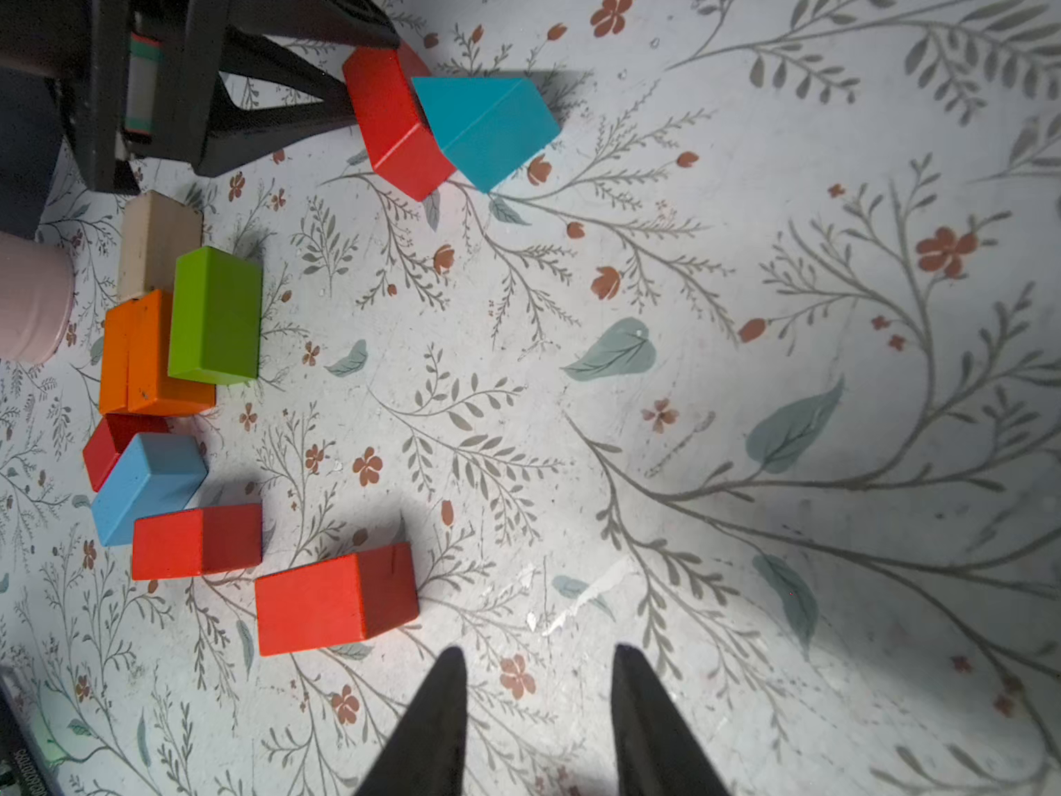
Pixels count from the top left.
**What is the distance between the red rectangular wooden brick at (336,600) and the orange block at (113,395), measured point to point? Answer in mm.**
201 millimetres

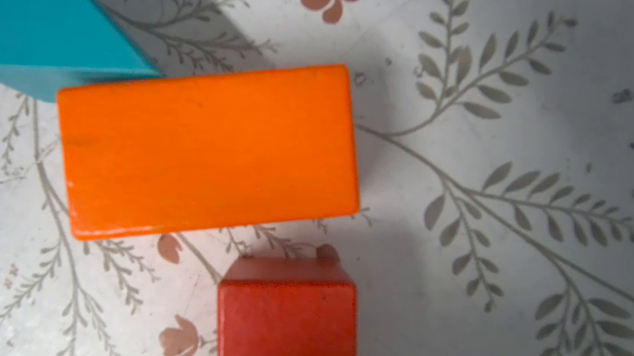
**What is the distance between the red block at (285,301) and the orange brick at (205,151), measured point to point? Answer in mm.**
33 millimetres

